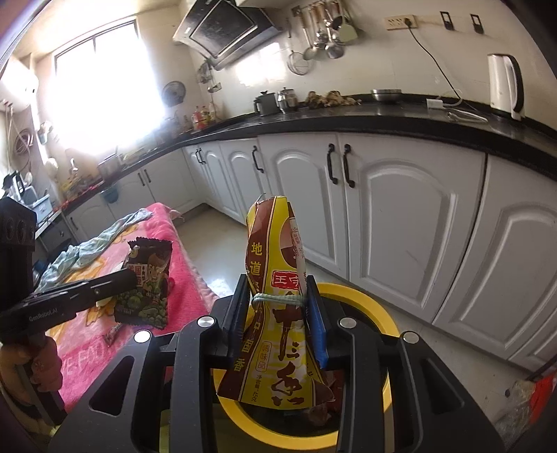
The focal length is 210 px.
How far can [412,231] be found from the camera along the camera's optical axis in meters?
0.486

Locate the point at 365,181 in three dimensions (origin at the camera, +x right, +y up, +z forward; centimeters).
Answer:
(24.1, 12.8, 53.6)

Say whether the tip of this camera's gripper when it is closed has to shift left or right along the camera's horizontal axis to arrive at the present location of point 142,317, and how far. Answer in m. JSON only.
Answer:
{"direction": "left", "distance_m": 0.112}

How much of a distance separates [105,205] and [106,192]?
0.399 feet

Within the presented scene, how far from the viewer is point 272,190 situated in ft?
3.087

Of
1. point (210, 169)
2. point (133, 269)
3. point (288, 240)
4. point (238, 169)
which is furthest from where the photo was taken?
point (210, 169)

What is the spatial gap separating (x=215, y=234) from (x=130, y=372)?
162.4cm

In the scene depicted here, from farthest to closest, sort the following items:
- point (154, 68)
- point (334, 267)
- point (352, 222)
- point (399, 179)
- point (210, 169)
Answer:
point (154, 68) → point (210, 169) → point (334, 267) → point (352, 222) → point (399, 179)

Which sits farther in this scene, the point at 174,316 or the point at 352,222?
the point at 352,222

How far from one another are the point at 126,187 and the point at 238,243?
1.113 meters

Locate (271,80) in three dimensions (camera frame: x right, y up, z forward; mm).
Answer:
(-40, 1046, 1246)

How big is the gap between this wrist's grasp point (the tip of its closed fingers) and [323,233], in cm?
70.4

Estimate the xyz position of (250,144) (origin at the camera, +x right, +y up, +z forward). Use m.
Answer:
(-0.114, 0.366, 0.872)

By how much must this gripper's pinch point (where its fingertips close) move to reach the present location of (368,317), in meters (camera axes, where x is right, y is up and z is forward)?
(0.144, -0.103, 0.164)

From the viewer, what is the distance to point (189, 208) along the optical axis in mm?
1920

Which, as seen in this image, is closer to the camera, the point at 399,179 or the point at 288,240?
the point at 288,240

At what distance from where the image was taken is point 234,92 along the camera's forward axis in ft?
5.319

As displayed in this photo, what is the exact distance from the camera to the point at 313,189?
72.6cm

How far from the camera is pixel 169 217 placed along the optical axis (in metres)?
0.692

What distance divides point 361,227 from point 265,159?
470 mm

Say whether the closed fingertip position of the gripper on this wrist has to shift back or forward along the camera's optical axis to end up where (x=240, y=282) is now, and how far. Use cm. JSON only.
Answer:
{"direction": "back", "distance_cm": 1.8}

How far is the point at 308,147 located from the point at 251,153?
0.361m

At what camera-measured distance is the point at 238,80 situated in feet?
4.874

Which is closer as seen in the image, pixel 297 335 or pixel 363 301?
pixel 297 335

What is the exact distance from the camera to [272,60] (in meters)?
1.115

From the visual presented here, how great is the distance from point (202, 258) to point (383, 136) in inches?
51.97

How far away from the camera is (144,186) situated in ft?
5.176
